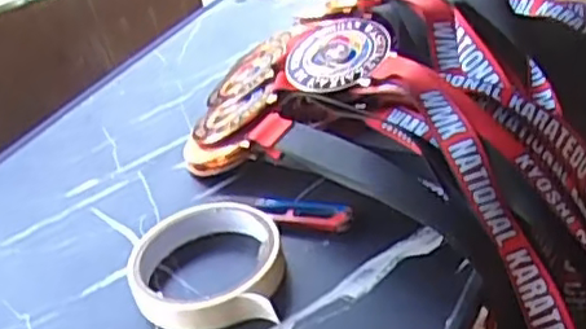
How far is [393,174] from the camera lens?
44.4cm

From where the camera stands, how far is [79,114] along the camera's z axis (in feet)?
2.172

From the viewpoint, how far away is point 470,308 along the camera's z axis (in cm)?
38.8

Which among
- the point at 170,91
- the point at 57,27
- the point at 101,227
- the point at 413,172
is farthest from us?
the point at 57,27

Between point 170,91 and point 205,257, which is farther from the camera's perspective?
point 170,91

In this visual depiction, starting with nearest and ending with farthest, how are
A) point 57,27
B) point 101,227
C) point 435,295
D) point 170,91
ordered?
point 435,295
point 101,227
point 170,91
point 57,27

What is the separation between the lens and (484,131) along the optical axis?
1.449 ft

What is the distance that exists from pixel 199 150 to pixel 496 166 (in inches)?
8.56

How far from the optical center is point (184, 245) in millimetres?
475

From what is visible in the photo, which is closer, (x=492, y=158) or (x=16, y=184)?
(x=492, y=158)

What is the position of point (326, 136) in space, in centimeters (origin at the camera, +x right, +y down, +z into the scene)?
(2.2, -1.8, 47.4)

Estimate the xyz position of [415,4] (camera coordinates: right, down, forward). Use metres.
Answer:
(0.089, -0.116, 0.535)

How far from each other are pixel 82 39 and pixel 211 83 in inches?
8.53

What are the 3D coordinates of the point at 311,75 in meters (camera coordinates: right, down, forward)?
(0.013, -0.063, 0.525)

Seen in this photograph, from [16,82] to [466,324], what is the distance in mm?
626

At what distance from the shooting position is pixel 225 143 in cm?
52.9

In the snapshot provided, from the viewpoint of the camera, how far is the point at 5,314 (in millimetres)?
454

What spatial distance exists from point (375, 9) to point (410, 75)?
0.102 metres

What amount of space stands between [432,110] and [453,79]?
4.1 cm

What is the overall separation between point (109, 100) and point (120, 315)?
0.903 feet

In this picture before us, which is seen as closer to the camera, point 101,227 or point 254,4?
point 101,227

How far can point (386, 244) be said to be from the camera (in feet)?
1.434

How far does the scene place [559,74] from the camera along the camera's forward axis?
522 millimetres
